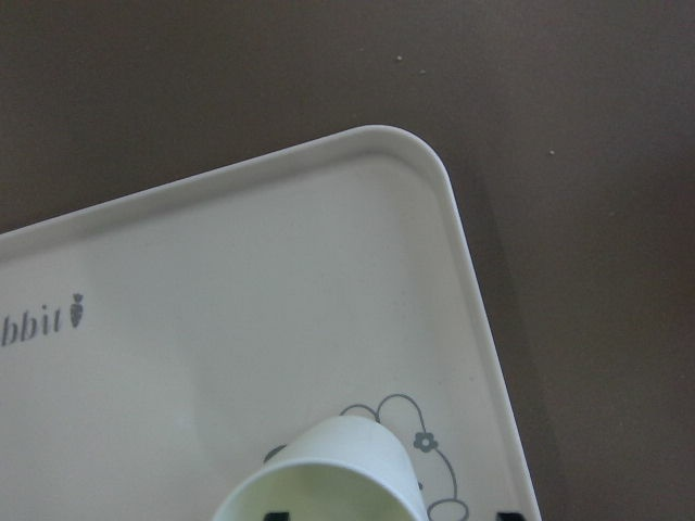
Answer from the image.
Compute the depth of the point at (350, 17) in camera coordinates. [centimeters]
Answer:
24.2
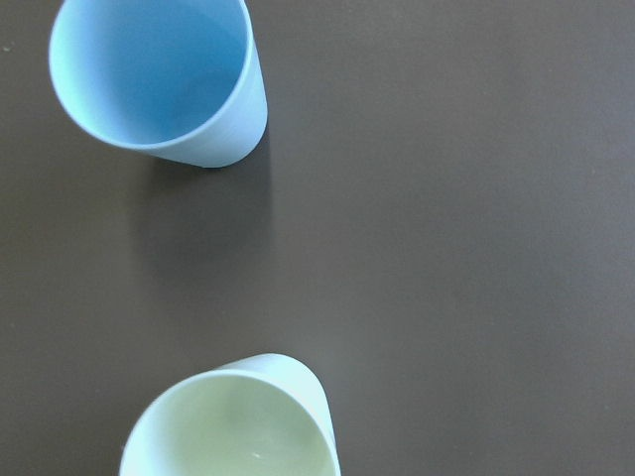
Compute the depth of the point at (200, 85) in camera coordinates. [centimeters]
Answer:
25.3
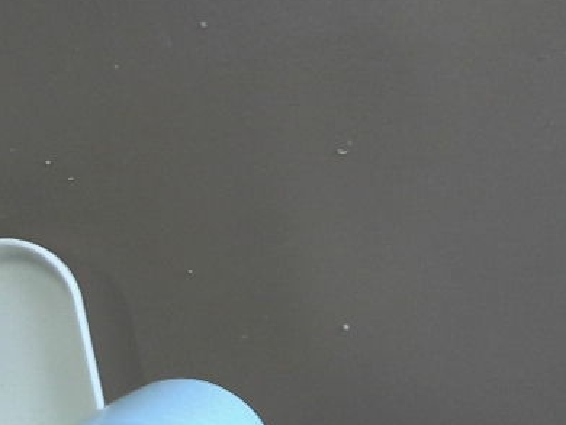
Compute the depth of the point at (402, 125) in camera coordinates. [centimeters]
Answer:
29.6
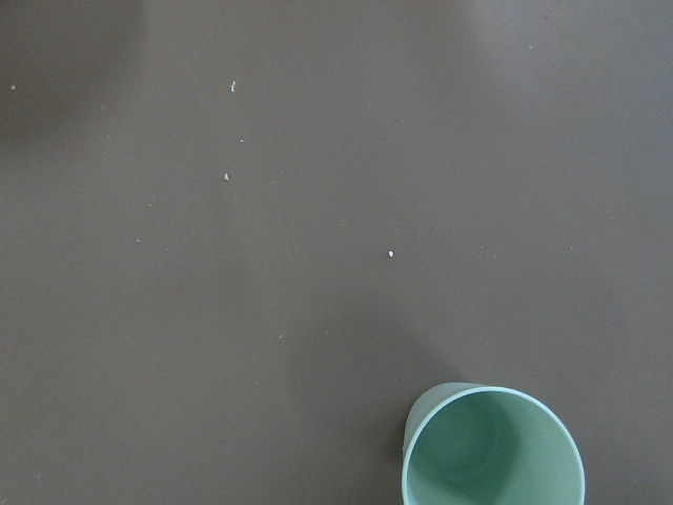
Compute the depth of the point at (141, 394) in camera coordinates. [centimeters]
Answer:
29.7
